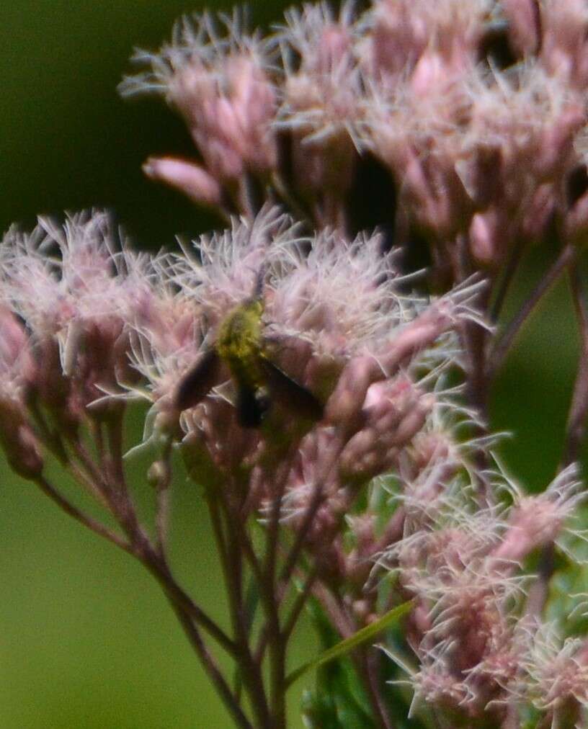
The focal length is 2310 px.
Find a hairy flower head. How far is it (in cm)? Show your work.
Pixel: (216, 92)
Edge pixels: (178, 21), (259, 171)
Size in pixels = sqrt((259 - 178)^2 + (171 - 21)^2) = 170 px
True size: about 1.6 cm
Depth = focal length * true size / size in pixels = 2310 * 1.6 / 170 = 21.7 cm
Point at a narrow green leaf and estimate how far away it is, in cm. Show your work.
Pixel: (352, 641)
Edge pixels: (286, 681), (413, 603)
Size in pixels = sqrt((413 - 286)^2 + (681 - 603)^2) = 149 px
True size: about 1.1 cm
Depth = focal length * true size / size in pixels = 2310 * 1.1 / 149 = 17.1 cm
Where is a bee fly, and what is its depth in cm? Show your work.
Pixel: (246, 371)
Edge pixels: (213, 345), (319, 419)
Size in pixels = sqrt((319 - 213)^2 + (419 - 345)^2) = 129 px
True size: about 1.0 cm
Depth = focal length * true size / size in pixels = 2310 * 1.0 / 129 = 17.9 cm
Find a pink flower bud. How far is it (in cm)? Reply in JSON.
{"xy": [184, 179], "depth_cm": 21.1}
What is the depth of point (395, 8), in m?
0.209
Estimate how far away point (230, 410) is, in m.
0.183
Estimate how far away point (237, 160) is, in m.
0.208
